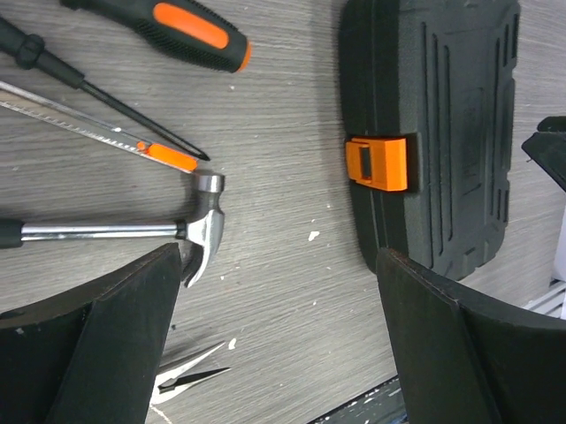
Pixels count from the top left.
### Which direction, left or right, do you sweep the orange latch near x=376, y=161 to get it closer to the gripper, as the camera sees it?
Left.

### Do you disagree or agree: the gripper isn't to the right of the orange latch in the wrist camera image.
Agree.

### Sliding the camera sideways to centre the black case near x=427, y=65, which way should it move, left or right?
Right.

